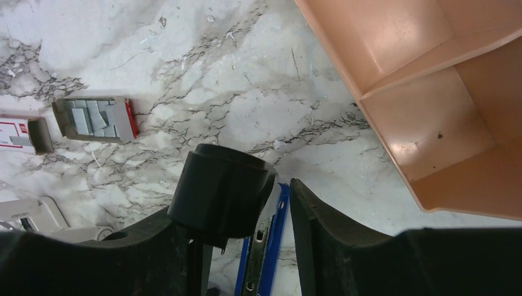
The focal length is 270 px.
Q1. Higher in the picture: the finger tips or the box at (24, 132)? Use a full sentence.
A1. The box at (24, 132) is higher in the picture.

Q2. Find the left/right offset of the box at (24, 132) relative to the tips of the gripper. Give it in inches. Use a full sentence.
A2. To line the gripper up with the box at (24, 132), it needs to move 9.3 inches left.

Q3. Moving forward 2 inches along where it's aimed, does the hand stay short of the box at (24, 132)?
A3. Yes

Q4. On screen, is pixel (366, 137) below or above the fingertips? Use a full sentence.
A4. In the camera image, pixel (366, 137) is above the fingertips.

